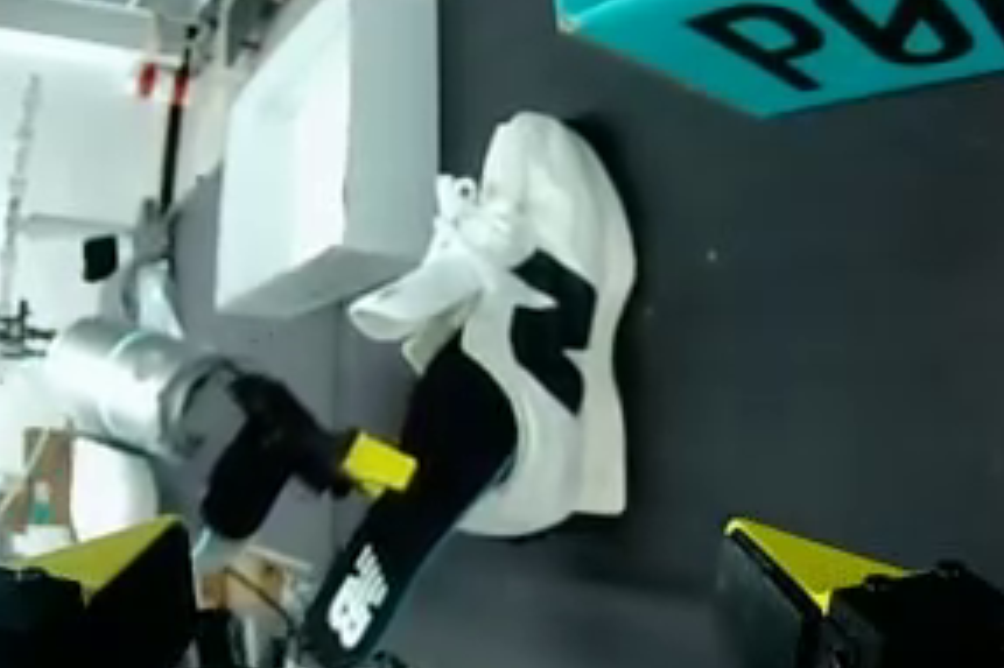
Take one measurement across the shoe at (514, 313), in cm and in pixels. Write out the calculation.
Actual span ≈ 25.3 cm
Opposite edges: (446, 180), (618, 513)
Apparent span = √((618 − 446)² + (513 − 180)²) = 375 px
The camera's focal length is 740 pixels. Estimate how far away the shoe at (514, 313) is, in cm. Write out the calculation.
Distance from the camera = focal length × actual span / apparent span = 740 × 25.3 / 375 = 49.9 cm
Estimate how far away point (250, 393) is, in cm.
47.8
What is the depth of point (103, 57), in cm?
455.7
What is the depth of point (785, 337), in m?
0.38
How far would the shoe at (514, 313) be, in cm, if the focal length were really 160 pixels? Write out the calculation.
Distance from the camera = focal length × actual span / apparent span = 160 × 25.3 / 375 = 10.8 cm
